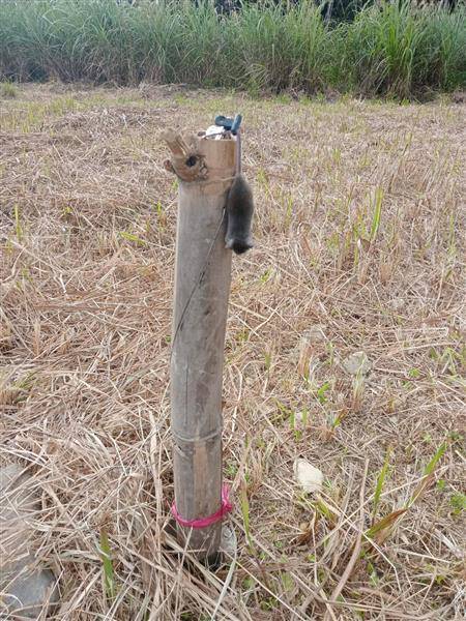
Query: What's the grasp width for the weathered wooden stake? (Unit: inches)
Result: 2.5
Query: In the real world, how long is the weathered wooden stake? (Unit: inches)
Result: 21.3
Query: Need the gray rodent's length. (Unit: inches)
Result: 5.7
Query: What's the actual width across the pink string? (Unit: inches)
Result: 3.2
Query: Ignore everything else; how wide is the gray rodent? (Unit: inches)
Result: 1.3
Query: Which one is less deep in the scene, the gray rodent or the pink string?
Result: gray rodent
